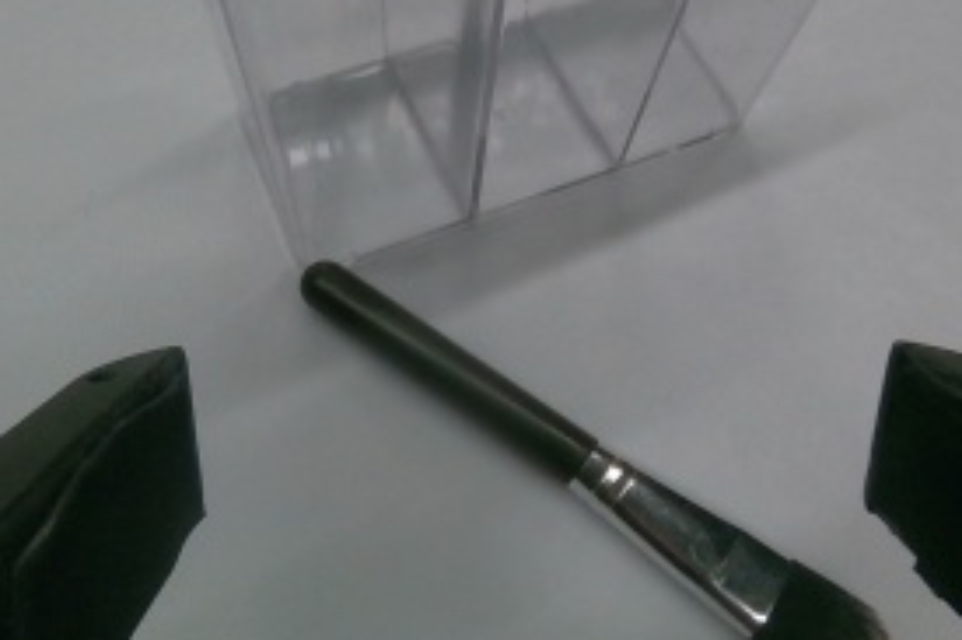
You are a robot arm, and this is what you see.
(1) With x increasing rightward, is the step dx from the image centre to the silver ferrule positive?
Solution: Yes
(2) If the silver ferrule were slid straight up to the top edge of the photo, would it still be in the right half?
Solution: Yes
